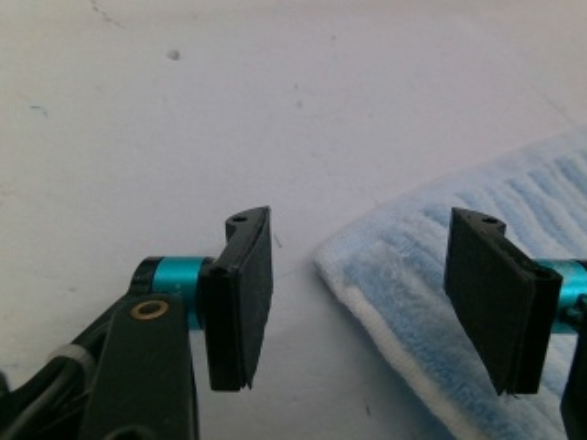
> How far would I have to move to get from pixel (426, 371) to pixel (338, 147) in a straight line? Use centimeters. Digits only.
9.2
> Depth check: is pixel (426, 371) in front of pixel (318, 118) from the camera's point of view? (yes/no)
Yes.
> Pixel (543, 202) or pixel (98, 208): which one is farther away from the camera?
pixel (543, 202)
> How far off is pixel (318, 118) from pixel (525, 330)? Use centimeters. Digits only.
12.5
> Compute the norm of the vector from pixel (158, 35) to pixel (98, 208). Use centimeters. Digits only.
9.8
